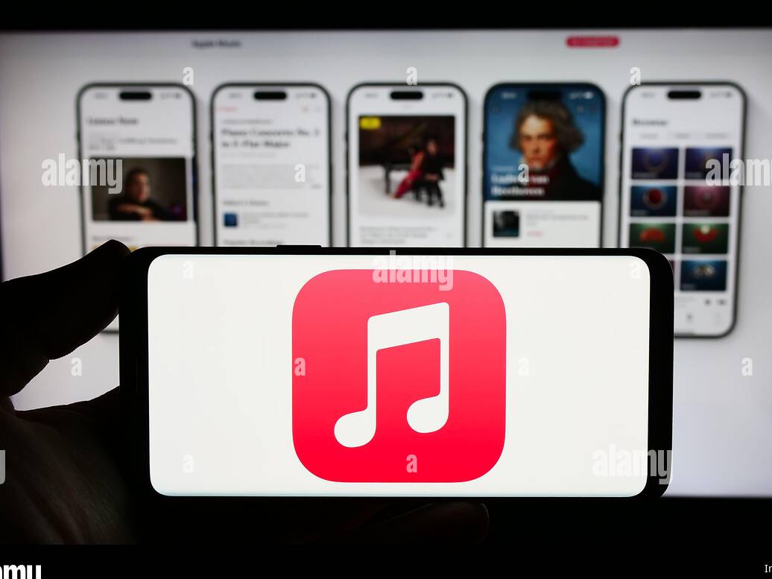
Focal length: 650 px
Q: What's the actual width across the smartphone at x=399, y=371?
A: 7.0 cm.
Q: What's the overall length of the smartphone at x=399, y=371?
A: 15.7 cm.
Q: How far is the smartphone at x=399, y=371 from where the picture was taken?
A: 18.6 cm.
